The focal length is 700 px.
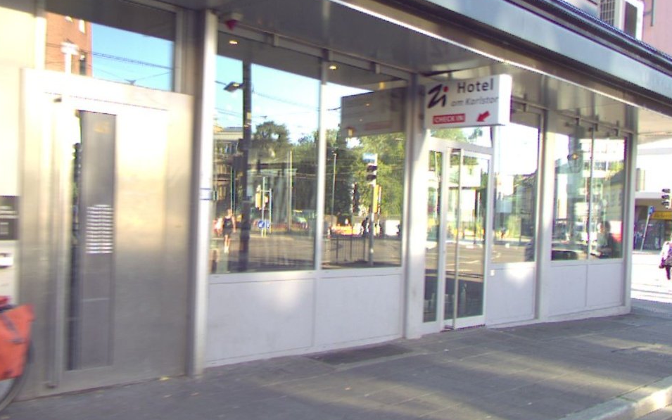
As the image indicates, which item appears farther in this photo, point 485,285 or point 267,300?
point 485,285

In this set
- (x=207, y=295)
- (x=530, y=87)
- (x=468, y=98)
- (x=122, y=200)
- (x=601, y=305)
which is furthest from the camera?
(x=601, y=305)

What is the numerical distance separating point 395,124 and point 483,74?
1124mm

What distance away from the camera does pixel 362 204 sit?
8403 millimetres

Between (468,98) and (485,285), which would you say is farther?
(485,285)

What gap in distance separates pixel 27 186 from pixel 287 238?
468 centimetres

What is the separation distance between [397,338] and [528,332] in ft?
7.01

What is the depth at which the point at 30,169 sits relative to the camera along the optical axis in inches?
184

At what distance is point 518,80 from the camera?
9162 mm

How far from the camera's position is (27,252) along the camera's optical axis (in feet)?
15.1

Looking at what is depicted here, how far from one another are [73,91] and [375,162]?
424cm

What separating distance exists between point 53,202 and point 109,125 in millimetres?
725

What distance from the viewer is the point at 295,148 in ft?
65.8

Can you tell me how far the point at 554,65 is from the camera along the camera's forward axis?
28.4 ft

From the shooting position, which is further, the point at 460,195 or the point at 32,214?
the point at 460,195

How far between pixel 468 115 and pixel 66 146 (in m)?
4.62

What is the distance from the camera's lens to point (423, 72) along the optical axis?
8337 mm

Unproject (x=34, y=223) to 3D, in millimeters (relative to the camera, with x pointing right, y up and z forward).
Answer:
(-2112, -90, 4649)

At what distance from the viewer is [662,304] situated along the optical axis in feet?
48.9

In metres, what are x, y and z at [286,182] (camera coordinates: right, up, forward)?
(-0.65, 0.35, 9.11)

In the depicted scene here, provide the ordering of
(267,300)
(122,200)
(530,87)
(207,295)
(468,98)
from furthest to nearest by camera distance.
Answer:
(530,87)
(468,98)
(267,300)
(207,295)
(122,200)

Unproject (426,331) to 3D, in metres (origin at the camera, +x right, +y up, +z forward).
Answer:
(1.03, -1.39, 8.54)

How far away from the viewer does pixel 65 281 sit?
483cm
